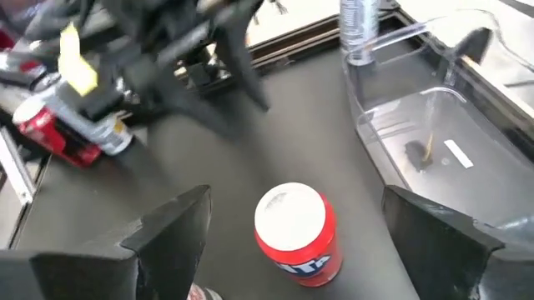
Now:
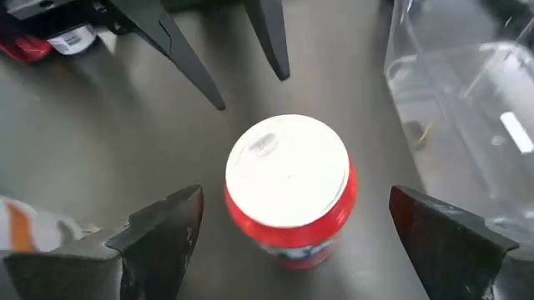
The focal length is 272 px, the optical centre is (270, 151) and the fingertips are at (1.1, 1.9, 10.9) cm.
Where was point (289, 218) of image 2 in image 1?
[297, 243]
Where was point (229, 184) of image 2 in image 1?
[258, 228]
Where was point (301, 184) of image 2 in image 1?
[300, 222]
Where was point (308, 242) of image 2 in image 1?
[311, 256]
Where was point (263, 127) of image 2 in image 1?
[275, 191]
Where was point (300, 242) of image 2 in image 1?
[307, 257]
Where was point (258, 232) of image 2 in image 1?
[279, 257]
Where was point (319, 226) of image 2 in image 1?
[316, 244]
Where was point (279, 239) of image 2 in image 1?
[293, 259]
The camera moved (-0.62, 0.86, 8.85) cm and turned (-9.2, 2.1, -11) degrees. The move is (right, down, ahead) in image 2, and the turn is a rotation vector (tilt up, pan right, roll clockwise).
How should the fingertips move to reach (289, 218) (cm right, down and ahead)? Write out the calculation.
In image 1: (297, 243)
Lens distortion: small
With the camera's turn undone = (297, 243) rotated by (9.2, -2.1, 11) degrees = (273, 199)
Shift in y = 199 - 218 = -19 px
Pixels from centre = 199 - 151 = 48 px
Depth = (focal length * move down - pixels from centre * move ahead) / shift = (272 * 0.86 - 48 * 8.85) / (-19) = (233.92 - 424.8) / (-19) = -190.88 / (-19) = 10.0 cm
Right of the camera = (x - centre x) * depth / focal length = (289 - 270) * 10.0 / 272 = 0.7 cm
Down from the camera = (y - centre y) * depth / focal length = (218 - 151) * 10.0 / 272 = 2.5 cm
From the fingertips = (right, down, depth) - fingertips = (0.7, 2.5, 10.0) - (1.1, 1.9, 10.9) = (-0.4, 0.6, -0.9) cm
Between the fingers? yes
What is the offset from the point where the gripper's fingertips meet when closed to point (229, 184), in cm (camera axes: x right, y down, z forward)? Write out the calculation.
In image 1: (258, 228)
Lens distortion: small, but the point shifts too little to triangulate reliably
Depth: about 11.9 cm
Right of the camera = (x - centre x) * depth / focal length = (229 - 270) * 11.9 / 272 = -1.8 cm
Down from the camera = (y - centre y) * depth / focal length = (184 - 151) * 11.9 / 272 = 1.4 cm
From the fingertips = (right, down, depth) - fingertips = (-1.8, 1.4, 11.9) - (1.1, 1.9, 10.9) = (-2.9, -0.5, 1.0) cm
Between the fingers? maybe
